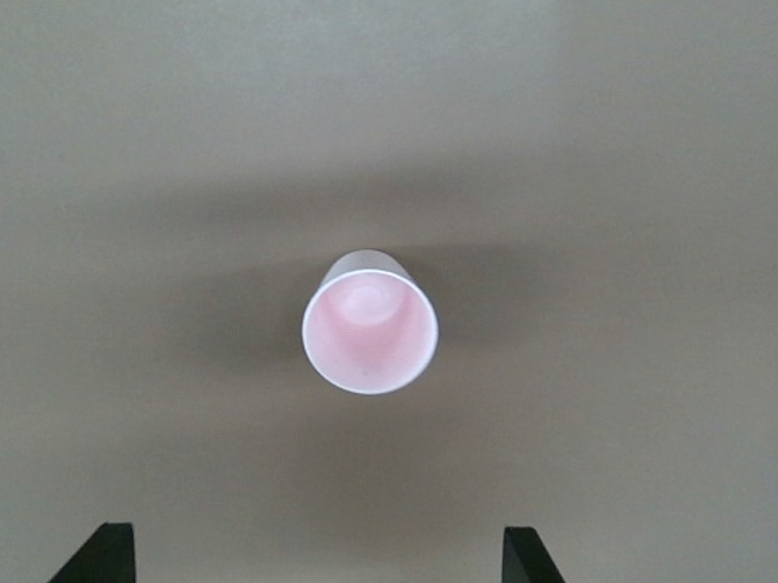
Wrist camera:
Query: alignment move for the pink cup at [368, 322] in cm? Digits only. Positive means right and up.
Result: (1.5, 2.6)
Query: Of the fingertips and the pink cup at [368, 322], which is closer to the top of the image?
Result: the pink cup at [368, 322]
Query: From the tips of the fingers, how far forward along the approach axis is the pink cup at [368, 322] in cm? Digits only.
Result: 27.1
